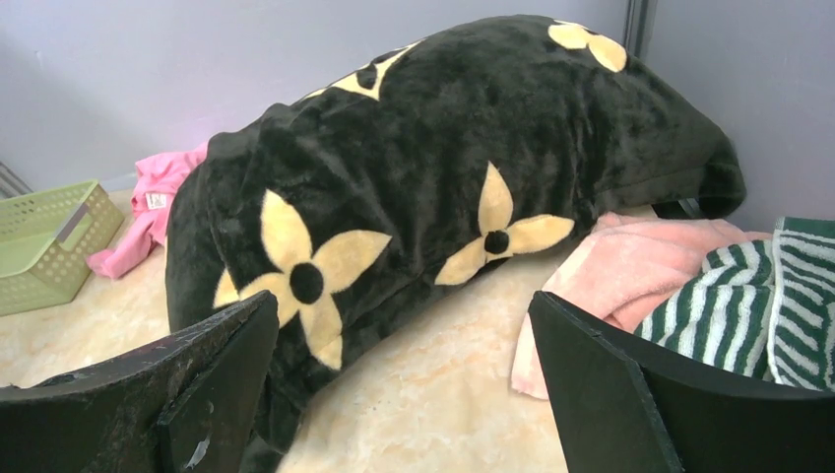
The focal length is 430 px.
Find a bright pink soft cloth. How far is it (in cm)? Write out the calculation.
Pixel: (163, 169)
Edges: (111, 277), (176, 152)
Span in pixels = sqrt((176 - 111)^2 + (277 - 152)^2) = 141 px
Actual span: about 22.1 cm
Depth = focal length * actual span / span in pixels = 430 * 22.1 / 141 = 67.4 cm
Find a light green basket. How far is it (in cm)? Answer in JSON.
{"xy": [77, 232], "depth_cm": 65.6}
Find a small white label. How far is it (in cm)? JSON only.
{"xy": [158, 199], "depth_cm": 66.7}
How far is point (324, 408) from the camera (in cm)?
43.1
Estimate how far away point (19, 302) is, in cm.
62.1
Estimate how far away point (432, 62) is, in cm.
44.0
